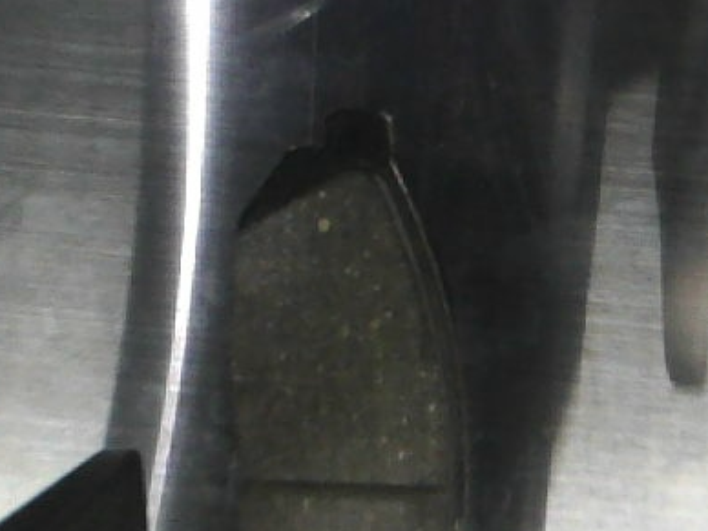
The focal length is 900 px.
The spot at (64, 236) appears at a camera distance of 15.3 cm.
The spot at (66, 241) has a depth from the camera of 15.4 cm.
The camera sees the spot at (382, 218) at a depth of 13.5 cm.
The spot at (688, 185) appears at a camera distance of 13.7 cm.
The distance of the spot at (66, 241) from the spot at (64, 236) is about 0.1 cm.
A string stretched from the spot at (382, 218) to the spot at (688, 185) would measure 4.8 cm.
